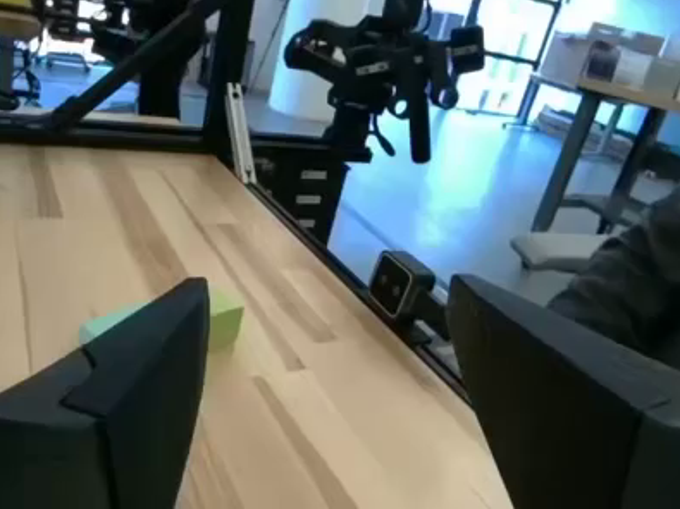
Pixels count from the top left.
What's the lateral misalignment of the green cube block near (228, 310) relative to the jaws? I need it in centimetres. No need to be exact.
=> Left 5 centimeters
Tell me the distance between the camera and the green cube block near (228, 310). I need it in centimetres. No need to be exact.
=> 39 centimeters
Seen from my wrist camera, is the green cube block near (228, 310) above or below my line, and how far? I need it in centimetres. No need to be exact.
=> Down 15 centimeters
